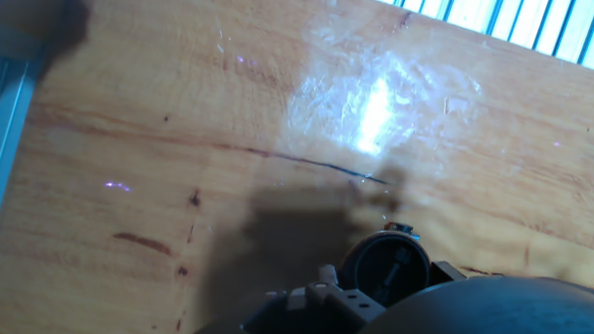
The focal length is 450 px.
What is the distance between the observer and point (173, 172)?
0.462 metres

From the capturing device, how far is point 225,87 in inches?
17.93

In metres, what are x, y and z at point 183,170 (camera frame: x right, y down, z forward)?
(-0.116, 0.004, 0.462)

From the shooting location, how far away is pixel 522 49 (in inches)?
17.12

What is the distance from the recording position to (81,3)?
0.461m

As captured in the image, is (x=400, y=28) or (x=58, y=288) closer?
(x=400, y=28)

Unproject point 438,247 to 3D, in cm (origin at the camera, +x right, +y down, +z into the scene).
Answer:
(14.1, 8.0, 44.7)

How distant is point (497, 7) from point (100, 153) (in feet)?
1.384

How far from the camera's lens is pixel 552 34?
0.434 m

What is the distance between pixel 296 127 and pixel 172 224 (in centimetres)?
16.1

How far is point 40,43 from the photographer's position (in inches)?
17.99

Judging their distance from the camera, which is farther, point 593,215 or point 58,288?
point 58,288

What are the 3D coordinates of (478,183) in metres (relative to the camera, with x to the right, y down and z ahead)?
(0.179, 0.016, 0.442)

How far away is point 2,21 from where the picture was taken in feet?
1.297

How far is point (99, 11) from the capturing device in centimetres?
46.0

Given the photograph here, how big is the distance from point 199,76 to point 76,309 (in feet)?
0.899

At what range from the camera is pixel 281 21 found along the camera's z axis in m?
0.449

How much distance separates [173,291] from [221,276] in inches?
2.05

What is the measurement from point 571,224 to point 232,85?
362 millimetres

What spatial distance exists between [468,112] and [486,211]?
0.099 metres
